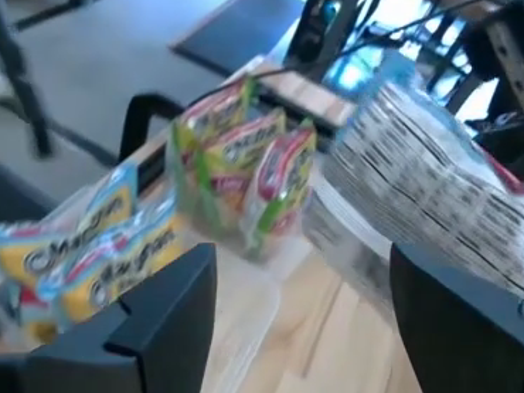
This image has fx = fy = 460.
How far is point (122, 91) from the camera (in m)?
2.03
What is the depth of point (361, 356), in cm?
47.5
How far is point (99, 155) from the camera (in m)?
1.71
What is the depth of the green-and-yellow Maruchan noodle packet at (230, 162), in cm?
47.7
